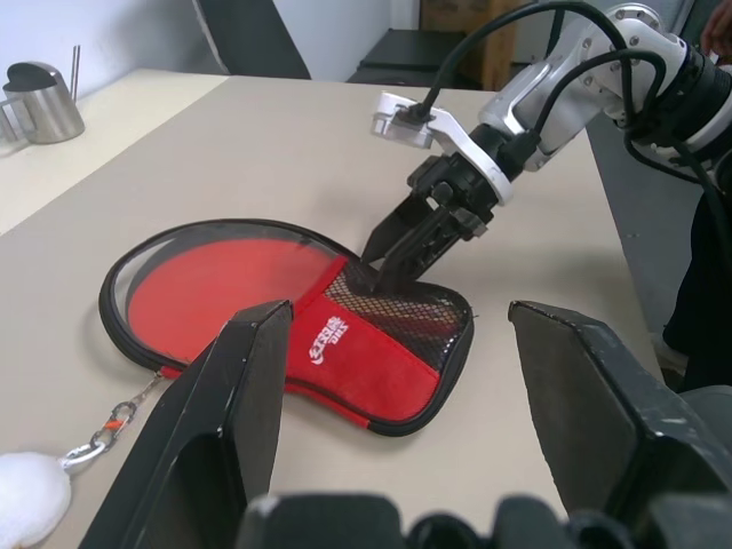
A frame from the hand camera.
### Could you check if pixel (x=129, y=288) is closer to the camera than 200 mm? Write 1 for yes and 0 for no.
0

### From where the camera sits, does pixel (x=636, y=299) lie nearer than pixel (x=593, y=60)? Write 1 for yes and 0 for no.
0

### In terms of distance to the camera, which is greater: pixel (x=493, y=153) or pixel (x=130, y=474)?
pixel (x=493, y=153)

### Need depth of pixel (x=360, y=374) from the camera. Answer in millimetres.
approximately 278 mm

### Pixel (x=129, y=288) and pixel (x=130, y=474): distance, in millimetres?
approximately 336 mm

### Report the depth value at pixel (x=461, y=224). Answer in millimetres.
approximately 300 mm

